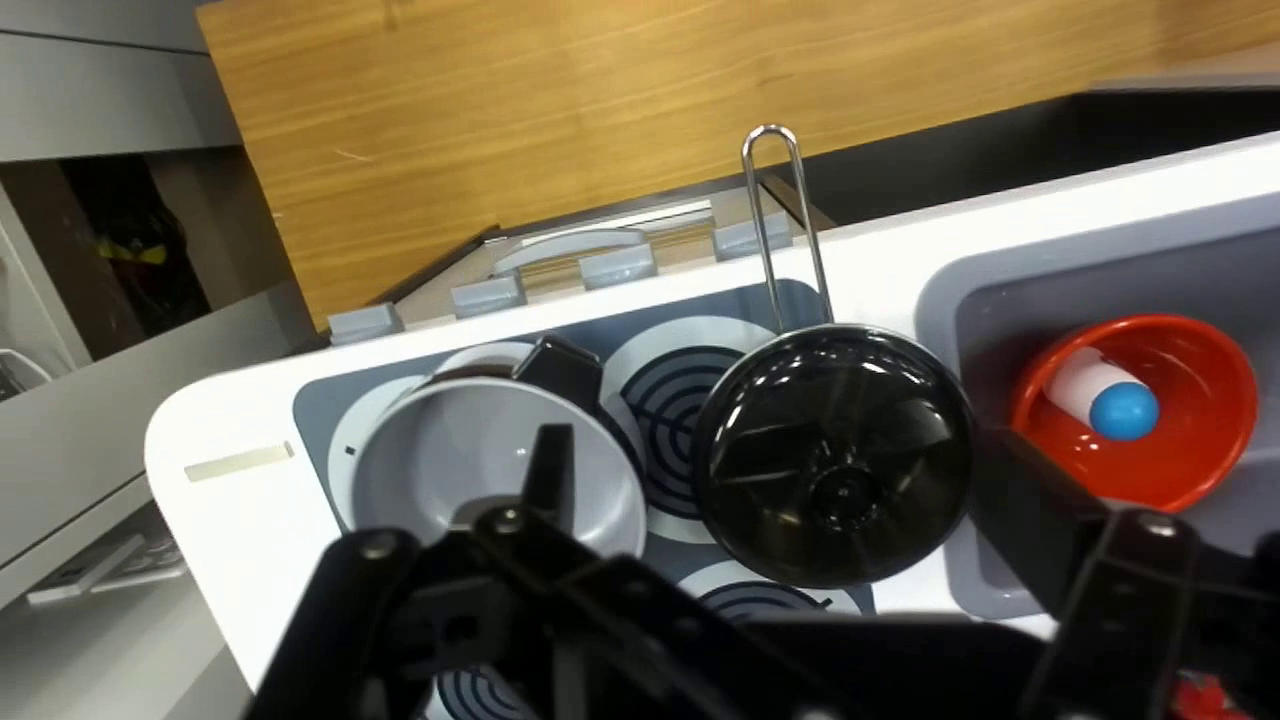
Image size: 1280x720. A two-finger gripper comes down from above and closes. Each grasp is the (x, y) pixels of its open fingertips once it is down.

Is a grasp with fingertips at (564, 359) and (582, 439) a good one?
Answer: No

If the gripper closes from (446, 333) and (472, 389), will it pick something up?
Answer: Yes

